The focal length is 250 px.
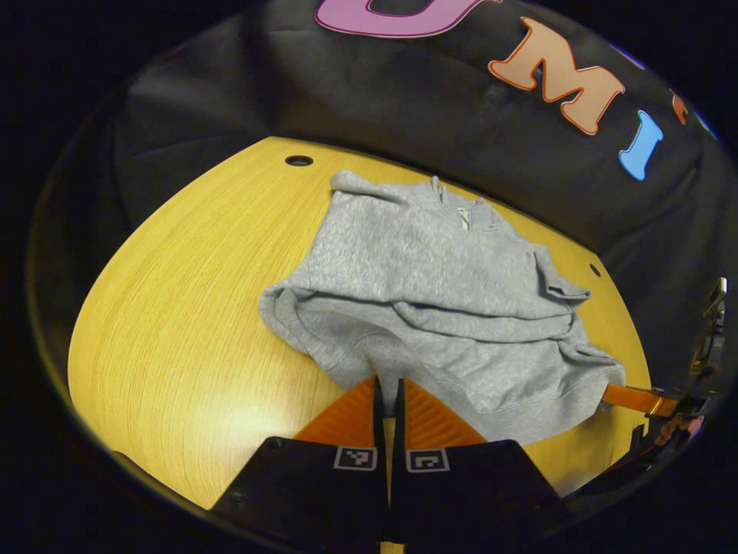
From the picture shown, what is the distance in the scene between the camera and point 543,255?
325 mm

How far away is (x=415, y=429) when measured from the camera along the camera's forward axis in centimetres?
8.5

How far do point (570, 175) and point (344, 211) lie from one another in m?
0.575

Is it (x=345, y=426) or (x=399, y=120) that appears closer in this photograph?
(x=345, y=426)

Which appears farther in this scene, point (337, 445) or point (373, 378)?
point (373, 378)

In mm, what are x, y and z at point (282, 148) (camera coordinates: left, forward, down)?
(197, 449, -319)

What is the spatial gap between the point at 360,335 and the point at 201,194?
1.098 ft

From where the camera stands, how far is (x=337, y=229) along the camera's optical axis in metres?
0.252

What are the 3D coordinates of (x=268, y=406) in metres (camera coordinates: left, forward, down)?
(0.077, 0.148, 0.107)

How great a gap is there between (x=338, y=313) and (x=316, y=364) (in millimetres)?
50

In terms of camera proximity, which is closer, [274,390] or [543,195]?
[274,390]

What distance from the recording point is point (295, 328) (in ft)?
0.596

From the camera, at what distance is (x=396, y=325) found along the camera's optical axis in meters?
0.212

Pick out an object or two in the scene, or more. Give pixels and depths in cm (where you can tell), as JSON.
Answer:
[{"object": "yellow counter", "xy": [170, 346]}, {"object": "grey garment", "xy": [432, 308], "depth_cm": 22.4}]

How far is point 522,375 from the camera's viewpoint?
0.641 ft

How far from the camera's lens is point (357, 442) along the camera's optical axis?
76mm

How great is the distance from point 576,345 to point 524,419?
0.509 ft

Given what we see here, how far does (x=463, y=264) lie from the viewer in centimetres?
24.0
